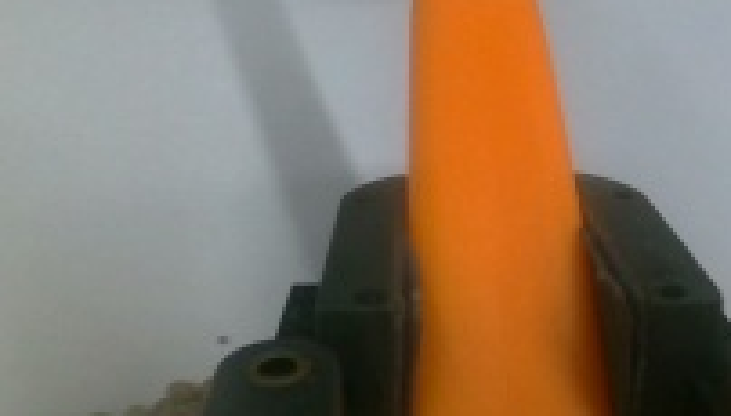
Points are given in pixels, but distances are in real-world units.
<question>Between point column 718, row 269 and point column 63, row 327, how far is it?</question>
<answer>~0.146 meters</answer>
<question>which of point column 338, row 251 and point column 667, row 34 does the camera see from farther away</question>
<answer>point column 667, row 34</answer>
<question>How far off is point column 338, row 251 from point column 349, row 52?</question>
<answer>~0.138 meters</answer>
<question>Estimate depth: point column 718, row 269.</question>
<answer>~0.185 meters</answer>
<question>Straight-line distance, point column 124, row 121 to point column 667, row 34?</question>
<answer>~0.171 meters</answer>
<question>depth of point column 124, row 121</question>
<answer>~0.187 meters</answer>
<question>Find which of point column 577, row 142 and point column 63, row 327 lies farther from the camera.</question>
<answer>point column 577, row 142</answer>
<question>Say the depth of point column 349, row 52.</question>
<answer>~0.217 meters</answer>
